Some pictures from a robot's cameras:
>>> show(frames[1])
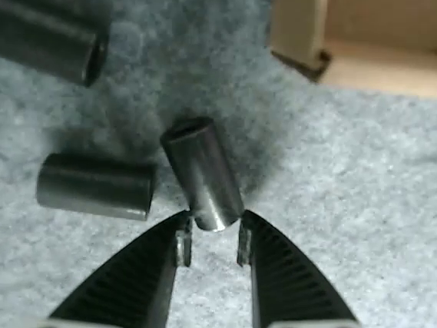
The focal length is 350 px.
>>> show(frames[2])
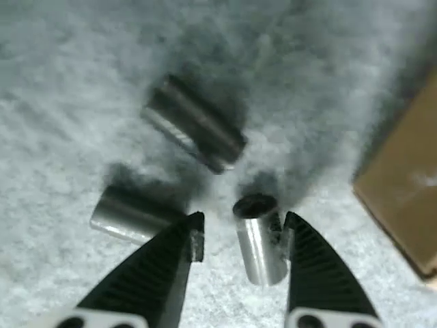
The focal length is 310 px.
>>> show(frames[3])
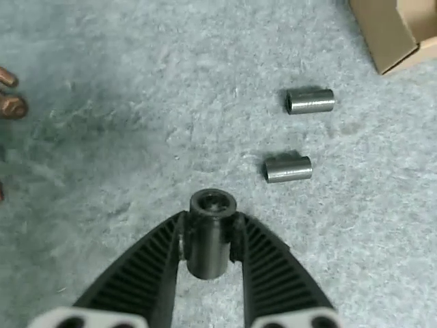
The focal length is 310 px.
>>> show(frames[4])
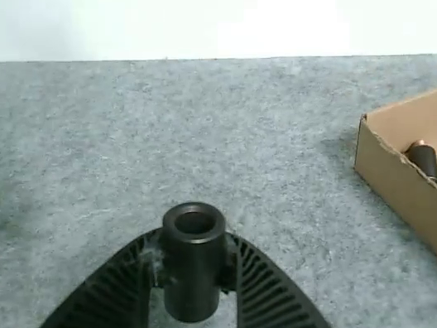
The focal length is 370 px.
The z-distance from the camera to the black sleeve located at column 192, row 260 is 10.3 cm.
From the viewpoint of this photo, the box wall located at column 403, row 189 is 23.4 cm away.
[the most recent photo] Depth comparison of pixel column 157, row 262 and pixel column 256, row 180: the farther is pixel column 256, row 180.
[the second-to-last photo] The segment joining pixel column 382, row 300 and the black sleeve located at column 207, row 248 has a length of 18.5 cm.
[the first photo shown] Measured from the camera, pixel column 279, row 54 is 9.2 cm away.
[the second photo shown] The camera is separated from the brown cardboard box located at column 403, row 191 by 9.7 cm.
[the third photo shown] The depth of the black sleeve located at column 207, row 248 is 11.9 cm.
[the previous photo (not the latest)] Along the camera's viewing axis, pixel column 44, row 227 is 23.6 cm out.
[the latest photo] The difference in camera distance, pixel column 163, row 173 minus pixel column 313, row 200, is 4.1 cm.
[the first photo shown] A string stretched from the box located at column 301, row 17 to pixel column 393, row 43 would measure 5.4 cm.
